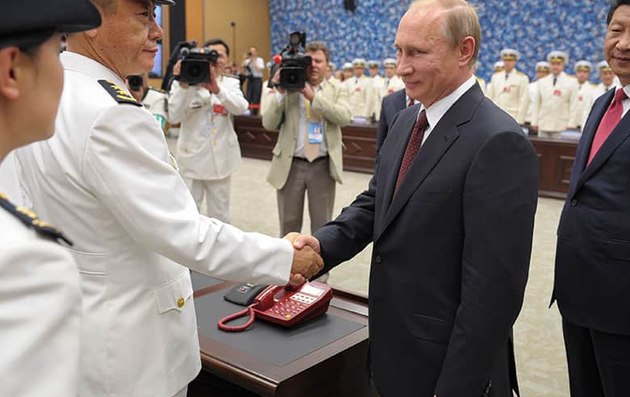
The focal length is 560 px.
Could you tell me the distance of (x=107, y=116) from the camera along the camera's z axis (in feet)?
3.82

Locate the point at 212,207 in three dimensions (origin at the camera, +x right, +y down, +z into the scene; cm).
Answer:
(-80, 7, 438)

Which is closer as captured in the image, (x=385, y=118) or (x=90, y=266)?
(x=90, y=266)

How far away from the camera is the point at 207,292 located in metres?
1.96

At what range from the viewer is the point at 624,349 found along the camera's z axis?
170 centimetres

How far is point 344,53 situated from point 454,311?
13282mm

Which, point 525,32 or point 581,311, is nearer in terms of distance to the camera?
point 581,311

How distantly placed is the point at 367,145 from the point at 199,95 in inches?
177

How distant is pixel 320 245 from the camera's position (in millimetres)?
1704

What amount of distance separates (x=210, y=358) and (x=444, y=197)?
747 millimetres

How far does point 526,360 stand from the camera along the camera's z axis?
117 inches

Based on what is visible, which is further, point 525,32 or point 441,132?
point 525,32

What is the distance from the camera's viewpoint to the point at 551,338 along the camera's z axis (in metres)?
3.22

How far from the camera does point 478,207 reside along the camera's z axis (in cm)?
123

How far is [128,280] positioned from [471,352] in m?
0.77

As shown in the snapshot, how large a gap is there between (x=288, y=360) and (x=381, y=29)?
1281cm

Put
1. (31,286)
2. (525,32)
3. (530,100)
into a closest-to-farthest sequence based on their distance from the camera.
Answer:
(31,286), (530,100), (525,32)

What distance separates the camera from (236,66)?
1384 centimetres

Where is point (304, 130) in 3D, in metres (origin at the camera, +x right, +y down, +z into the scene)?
(-0.07, -0.46, 3.81)

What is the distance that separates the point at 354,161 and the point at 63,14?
308 inches

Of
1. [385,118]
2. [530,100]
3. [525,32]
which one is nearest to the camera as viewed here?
[385,118]

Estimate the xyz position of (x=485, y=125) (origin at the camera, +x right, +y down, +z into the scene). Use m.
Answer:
(0.39, -0.17, 1.29)

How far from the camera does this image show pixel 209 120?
4240 mm
